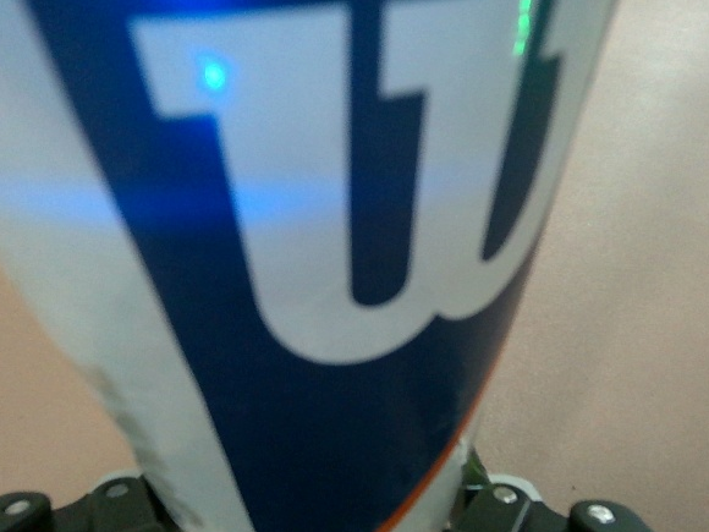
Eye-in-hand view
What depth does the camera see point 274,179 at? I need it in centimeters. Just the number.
5.1
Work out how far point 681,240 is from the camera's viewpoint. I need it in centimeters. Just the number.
31.1
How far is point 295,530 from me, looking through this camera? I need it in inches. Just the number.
3.5
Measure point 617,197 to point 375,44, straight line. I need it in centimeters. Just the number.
35.7
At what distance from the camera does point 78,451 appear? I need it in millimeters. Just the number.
199
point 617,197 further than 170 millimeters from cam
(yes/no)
yes
